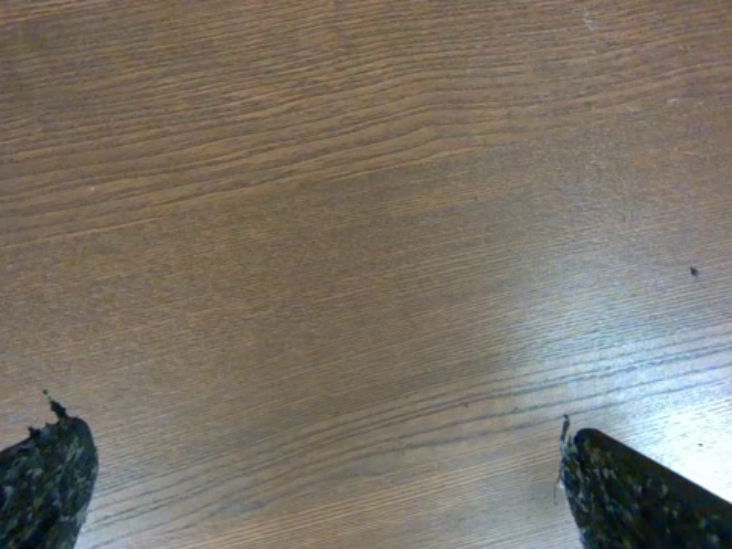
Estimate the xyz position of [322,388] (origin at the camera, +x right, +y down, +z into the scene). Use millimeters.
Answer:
(-25, 63, 273)

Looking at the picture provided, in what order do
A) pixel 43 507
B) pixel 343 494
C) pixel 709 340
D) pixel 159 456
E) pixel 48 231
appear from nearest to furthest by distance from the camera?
pixel 43 507, pixel 48 231, pixel 159 456, pixel 343 494, pixel 709 340

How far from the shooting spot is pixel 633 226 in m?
0.293

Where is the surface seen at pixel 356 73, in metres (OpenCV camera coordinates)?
(-0.006, -0.104, 0.256)

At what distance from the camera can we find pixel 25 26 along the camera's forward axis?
0.744ft

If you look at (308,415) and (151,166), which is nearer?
(151,166)

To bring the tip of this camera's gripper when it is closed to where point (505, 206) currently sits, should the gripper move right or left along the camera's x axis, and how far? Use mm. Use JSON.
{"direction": "right", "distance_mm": 83}

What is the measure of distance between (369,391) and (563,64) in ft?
0.684

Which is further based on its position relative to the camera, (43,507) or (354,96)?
(354,96)

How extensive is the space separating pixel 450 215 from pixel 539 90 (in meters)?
0.083

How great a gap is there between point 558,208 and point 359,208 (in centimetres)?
11.4

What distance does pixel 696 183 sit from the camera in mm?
297

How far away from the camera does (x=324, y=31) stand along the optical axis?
0.251 m

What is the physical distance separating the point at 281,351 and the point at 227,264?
0.055 meters

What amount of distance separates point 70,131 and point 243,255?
0.103 metres

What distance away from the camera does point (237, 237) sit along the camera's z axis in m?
0.256

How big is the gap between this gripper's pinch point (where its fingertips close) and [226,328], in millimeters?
179

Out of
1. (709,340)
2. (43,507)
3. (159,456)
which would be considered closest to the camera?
(43,507)

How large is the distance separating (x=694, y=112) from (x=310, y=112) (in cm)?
22.0

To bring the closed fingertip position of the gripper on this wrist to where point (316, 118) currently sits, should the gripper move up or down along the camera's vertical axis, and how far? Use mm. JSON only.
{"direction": "up", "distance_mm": 115}

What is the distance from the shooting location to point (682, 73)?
0.287 m

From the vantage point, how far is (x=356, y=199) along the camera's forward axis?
264mm

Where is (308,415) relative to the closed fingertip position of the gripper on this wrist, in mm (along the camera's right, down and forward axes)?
(-26, 45, 179)

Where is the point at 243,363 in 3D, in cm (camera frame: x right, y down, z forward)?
(-6.7, 4.8, 26.4)

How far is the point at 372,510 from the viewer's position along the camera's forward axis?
0.288 m

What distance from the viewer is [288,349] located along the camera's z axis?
0.268 meters
